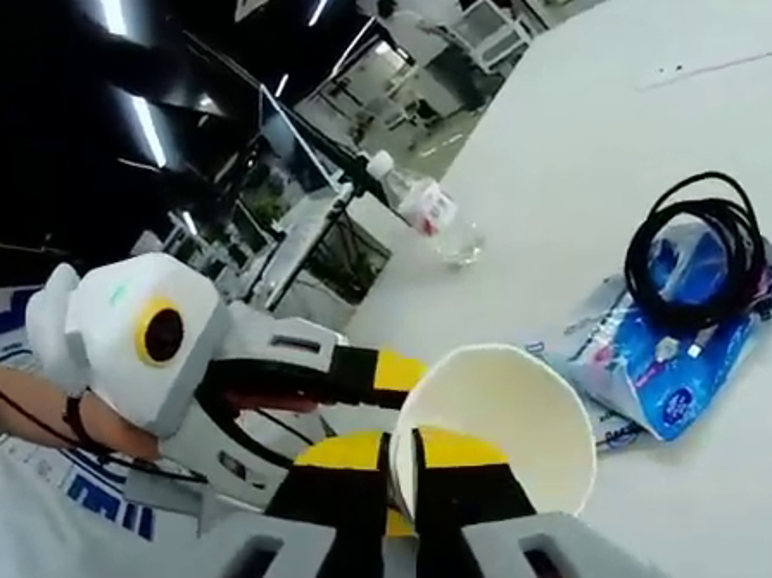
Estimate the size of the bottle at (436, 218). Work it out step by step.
Real span ≈ 17.6 cm
Endpoints: (378, 154), (474, 260)
Apparent span = √((474 - 378)² + (260 - 154)²) = 143 px
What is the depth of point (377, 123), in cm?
484.7
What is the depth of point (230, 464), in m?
0.132
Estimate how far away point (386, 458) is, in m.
0.082
